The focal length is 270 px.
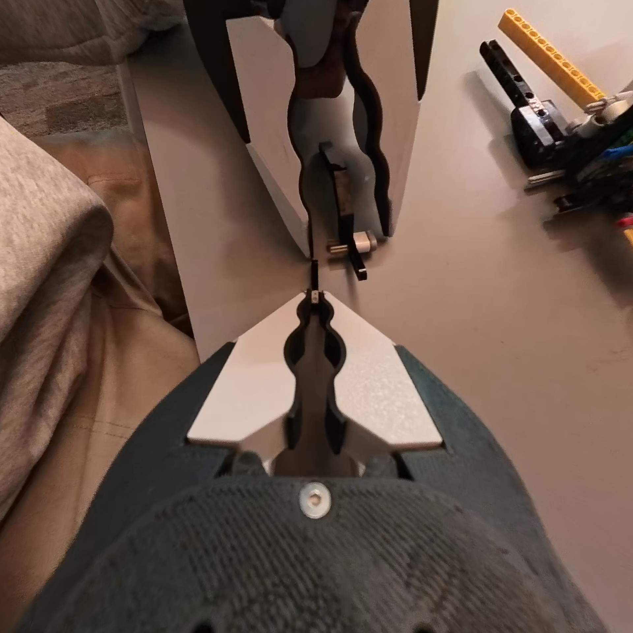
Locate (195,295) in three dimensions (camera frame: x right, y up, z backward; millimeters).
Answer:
(-71, 12, -157)

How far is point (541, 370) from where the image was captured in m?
0.146

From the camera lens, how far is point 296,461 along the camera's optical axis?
0.134 m

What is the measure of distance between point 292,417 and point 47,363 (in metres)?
0.160

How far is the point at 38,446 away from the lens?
0.142m

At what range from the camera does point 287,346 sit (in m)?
0.095

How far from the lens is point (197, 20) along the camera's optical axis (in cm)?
10.3

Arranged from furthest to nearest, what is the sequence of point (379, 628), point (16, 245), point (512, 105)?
point (512, 105), point (16, 245), point (379, 628)

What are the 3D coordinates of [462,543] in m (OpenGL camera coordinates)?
(0.025, -0.038, -0.045)

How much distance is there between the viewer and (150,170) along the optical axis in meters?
0.236

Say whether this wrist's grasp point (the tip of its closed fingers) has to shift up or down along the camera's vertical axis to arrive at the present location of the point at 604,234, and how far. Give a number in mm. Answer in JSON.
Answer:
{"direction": "up", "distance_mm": 37}

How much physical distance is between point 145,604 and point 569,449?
18.3 cm

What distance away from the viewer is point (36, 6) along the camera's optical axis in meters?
0.175

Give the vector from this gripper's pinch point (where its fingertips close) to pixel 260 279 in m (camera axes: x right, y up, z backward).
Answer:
(-0.033, 0.008, -0.007)

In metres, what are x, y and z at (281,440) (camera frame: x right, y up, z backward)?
(-0.009, -0.033, -0.071)

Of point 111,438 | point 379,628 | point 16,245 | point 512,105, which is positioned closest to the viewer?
point 379,628

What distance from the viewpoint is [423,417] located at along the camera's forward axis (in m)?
0.069

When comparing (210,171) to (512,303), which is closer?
(512,303)

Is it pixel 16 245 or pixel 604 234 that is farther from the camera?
pixel 604 234

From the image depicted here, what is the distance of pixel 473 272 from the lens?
0.161m

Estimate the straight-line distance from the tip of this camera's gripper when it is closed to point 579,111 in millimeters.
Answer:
238

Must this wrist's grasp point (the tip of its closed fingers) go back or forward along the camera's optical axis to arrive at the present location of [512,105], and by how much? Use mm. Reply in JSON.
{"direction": "forward", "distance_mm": 43}

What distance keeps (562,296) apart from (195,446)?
0.664ft

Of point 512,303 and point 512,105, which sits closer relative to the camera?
point 512,303

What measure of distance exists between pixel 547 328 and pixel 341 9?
19.6 cm

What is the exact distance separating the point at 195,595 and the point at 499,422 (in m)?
0.151

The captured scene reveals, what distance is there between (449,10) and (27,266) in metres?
0.354
